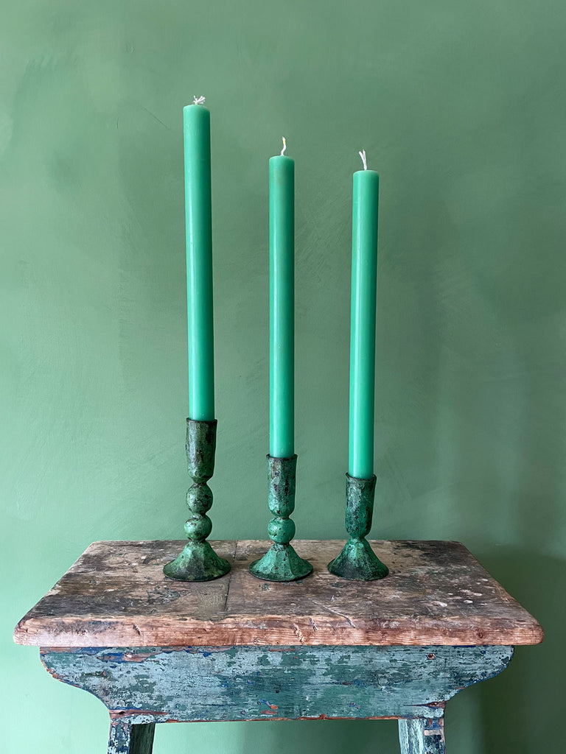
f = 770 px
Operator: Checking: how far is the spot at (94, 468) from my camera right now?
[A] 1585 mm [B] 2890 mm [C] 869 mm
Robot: [C]
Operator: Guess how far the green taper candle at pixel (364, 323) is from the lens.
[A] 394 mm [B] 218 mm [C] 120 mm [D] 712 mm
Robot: [D]
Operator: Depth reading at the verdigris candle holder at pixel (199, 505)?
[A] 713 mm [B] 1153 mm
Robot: [A]
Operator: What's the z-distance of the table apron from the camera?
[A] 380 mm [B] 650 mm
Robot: [B]
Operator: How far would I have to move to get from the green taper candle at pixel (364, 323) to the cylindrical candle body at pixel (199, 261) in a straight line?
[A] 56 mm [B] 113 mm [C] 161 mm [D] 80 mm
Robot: [C]
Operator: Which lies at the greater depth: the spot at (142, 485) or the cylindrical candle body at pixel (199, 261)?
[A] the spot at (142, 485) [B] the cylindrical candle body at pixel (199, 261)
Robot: [A]
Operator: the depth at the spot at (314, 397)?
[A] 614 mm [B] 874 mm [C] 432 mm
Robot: [B]
